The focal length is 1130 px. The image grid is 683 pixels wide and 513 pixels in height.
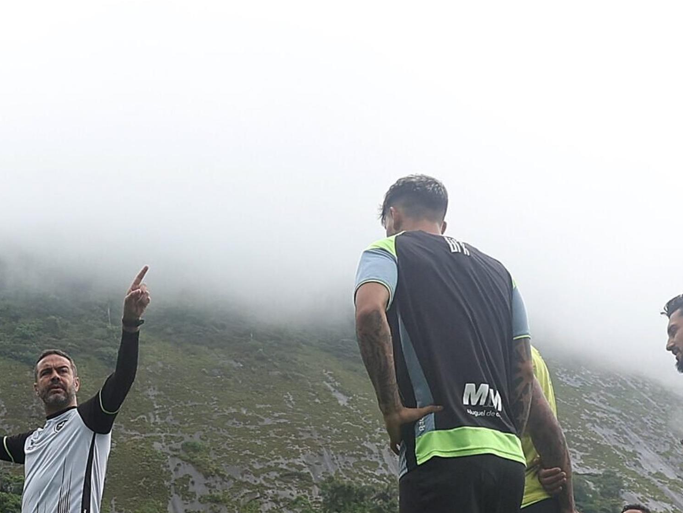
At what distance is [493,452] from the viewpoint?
4371mm

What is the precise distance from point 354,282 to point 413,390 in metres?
0.52

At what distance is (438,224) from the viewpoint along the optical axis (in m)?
5.16

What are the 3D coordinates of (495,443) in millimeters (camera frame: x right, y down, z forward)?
(571, 716, 4411)

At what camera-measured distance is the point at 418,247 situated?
4779 mm

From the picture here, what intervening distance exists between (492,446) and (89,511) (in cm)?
215

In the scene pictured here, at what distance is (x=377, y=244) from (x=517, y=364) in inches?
32.6

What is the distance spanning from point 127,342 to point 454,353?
165 cm

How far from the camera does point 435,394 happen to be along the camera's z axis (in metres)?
4.45

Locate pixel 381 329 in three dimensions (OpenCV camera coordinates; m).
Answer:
(0.14, 0.28, 4.34)

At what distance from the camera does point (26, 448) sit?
5.81 metres

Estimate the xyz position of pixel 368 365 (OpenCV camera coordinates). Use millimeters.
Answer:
(91, 404, 4195)

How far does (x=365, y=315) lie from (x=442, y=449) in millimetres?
577

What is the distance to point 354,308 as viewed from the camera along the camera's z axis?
175 inches

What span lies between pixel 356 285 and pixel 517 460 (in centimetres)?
92

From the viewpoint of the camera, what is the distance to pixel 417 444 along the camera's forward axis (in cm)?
438

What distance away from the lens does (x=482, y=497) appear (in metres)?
4.33

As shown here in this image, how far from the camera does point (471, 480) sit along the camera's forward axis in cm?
427
